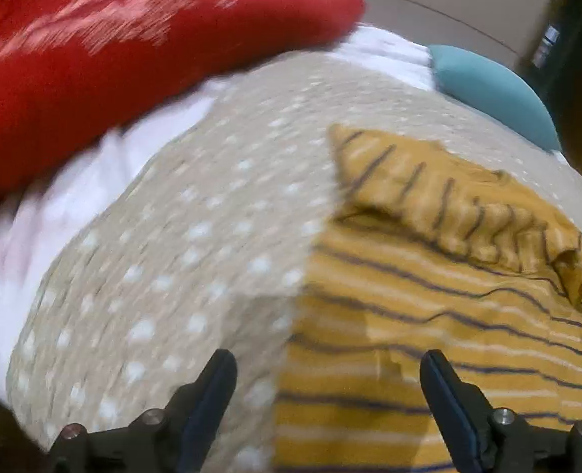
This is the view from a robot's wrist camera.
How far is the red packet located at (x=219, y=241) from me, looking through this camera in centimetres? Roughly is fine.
red packet not found

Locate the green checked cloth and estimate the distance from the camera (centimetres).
no green checked cloth in view

